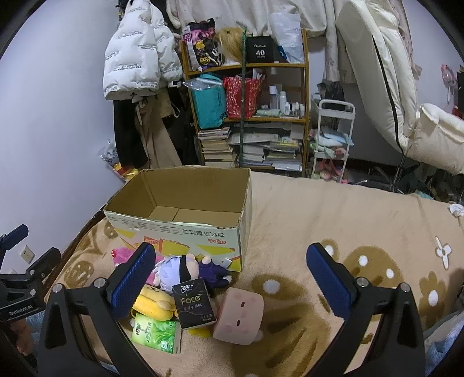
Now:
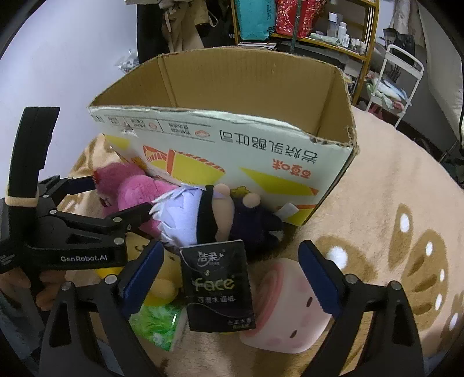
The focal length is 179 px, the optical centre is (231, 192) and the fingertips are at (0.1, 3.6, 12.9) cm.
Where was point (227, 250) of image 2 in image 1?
[195, 282]
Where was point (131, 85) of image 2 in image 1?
[127, 194]
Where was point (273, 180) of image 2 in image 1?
[212, 248]
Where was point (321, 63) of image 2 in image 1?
[241, 169]
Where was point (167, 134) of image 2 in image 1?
[159, 231]
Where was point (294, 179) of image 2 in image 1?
[220, 246]
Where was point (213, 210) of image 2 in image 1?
[187, 267]
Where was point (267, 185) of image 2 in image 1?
[211, 251]
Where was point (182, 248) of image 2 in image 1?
[173, 286]
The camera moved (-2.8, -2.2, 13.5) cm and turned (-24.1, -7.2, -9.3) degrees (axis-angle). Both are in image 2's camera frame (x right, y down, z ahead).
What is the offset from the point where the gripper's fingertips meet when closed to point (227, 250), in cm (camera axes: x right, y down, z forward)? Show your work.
Match in image 1: (195, 282)
Lens distortion: too large to triangulate
Depth by eye ≈ 11.2 cm
Right of the camera = (x - centre x) × depth / focal length = (227 - 231) × 11.2 / 179 = -0.3 cm
Down from the camera = (y - centre y) × depth / focal length = (250 - 192) × 11.2 / 179 = 3.6 cm
From the fingertips = (right, down, depth) - fingertips = (-0.3, 3.6, 11.2) - (0.1, 3.6, 12.9) = (-0.4, 0.0, -1.7) cm
Would closing now pinch that exact spot? yes
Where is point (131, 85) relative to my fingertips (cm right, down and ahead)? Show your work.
Match in image 1: (127, 194)
Lens distortion: too large to triangulate
Depth by eye ≈ 17.6 cm
Right of the camera ≈ -13.0 cm
Down from the camera ≈ -13.9 cm
From the fingertips = (right, down, depth) - fingertips = (-13.0, -13.9, 17.6) - (0.1, 3.6, 12.9) = (-13.1, -17.5, 4.7) cm
Would closing now pinch that exact spot? no
